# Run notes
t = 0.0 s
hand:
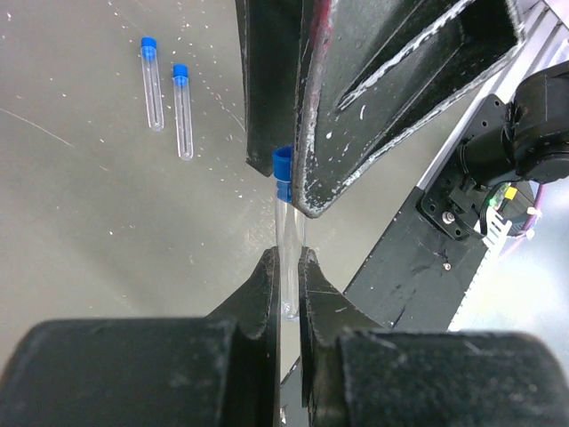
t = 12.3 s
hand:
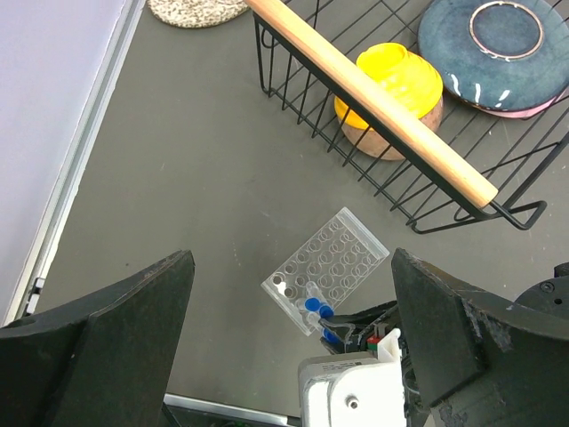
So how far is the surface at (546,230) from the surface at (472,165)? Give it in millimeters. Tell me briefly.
Looks like 129 millimetres.
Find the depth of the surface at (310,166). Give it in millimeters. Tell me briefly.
It's 450 millimetres away.
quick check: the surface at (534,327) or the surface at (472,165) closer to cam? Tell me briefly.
the surface at (534,327)
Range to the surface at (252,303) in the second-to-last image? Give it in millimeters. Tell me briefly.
I'd estimate 88 millimetres.
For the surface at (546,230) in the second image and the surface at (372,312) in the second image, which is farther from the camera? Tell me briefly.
It would be the surface at (546,230) in the second image.
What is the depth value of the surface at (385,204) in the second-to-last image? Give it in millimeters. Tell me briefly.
Around 367 millimetres.
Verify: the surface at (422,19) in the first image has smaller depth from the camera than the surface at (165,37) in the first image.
Yes
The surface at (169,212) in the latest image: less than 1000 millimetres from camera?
Yes
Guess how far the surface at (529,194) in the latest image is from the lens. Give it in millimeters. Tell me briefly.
It's roughly 468 millimetres from the lens.
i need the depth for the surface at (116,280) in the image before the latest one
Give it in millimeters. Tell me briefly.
Approximately 274 millimetres.
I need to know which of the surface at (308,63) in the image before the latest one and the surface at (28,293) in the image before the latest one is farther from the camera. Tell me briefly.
the surface at (28,293) in the image before the latest one
